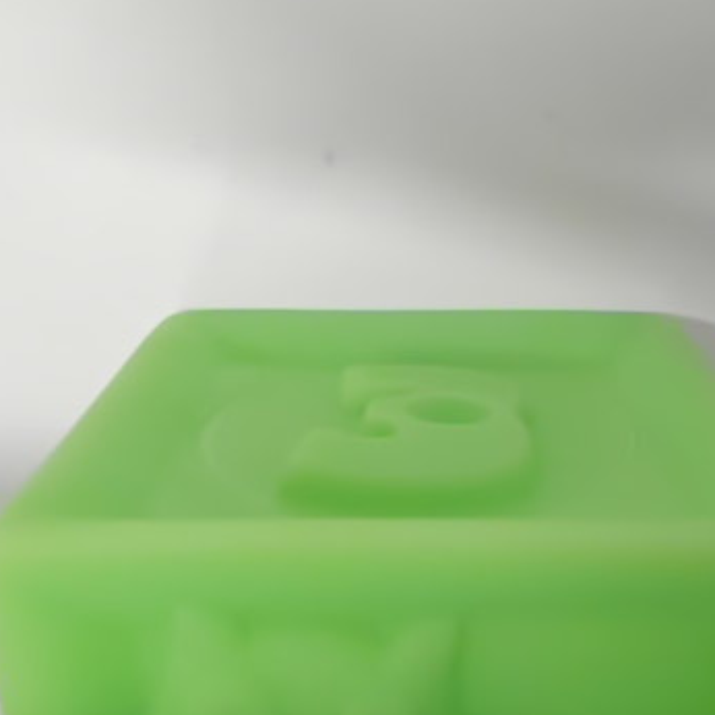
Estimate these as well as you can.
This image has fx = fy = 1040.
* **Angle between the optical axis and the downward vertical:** 16°
